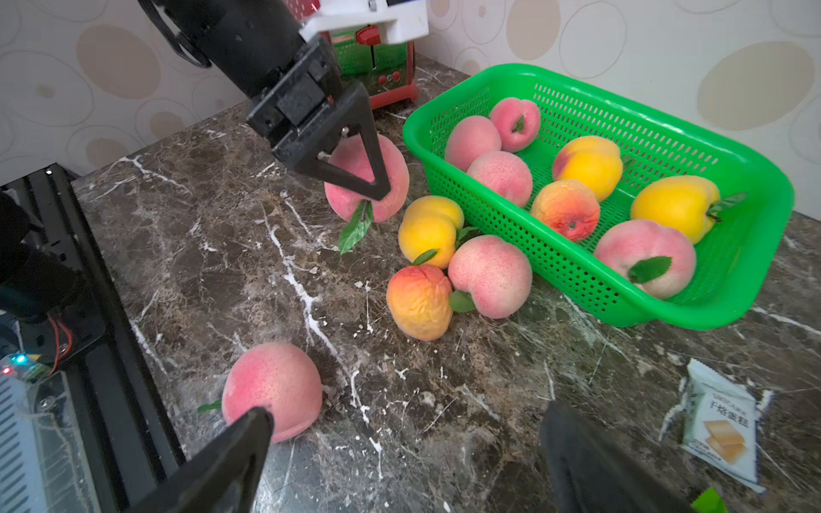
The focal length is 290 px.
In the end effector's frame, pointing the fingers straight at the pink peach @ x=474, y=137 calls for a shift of 0.085 metres right and 0.046 metres up.
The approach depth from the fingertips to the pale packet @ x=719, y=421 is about 0.104 metres.
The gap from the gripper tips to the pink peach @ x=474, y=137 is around 0.362 metres.
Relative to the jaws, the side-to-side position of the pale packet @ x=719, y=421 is 0.271 metres right.
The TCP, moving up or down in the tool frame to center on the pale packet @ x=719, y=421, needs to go 0.147 metres down.
